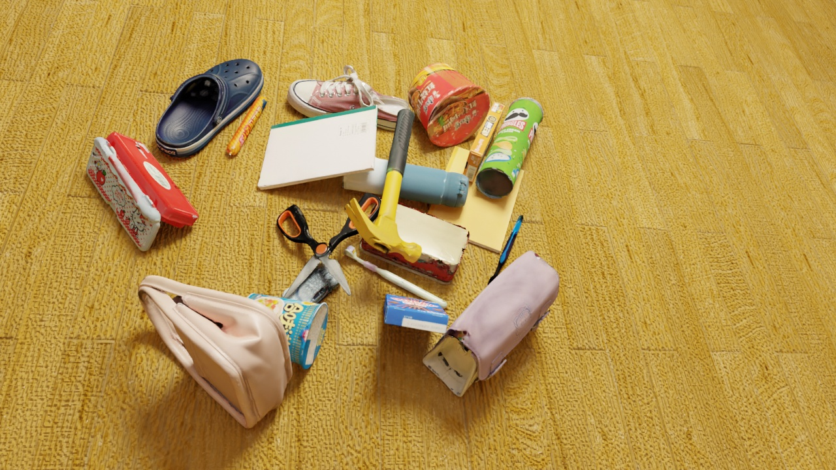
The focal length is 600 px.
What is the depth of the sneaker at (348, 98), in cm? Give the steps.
Opposite edges: (289, 86), (410, 107)
True span across the view ≈ 23.3 cm
Span in the image = √((410 − 289)² + (107 − 86)²) = 123 px
Distance = focal length × true span / span in the image = 600 × 23.3 / 123 = 113.7 cm
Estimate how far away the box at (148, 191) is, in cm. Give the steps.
Opposite edges: (113, 132), (180, 227)
True span across the view ≈ 18.6 cm
Span in the image = √((180 − 113)² + (227 − 132)²) = 116 px
Distance = focal length × true span / span in the image = 600 × 18.6 / 116 = 96.2 cm
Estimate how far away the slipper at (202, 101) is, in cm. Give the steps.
Opposite edges: (158, 147), (253, 61)
True span across the view ≈ 23.0 cm
Span in the image = √((253 − 158)² + (147 − 61)²) = 128 px
Distance = focal length × true span / span in the image = 600 × 23.0 / 128 = 107.8 cm
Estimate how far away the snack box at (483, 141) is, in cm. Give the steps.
Opposite edges: (500, 103), (466, 175)
True span across the view ≈ 15.0 cm
Span in the image = √((500 − 466)² + (175 − 103)²) = 80 px
Distance = focal length × true span / span in the image = 600 × 15.0 / 80 = 112.5 cm
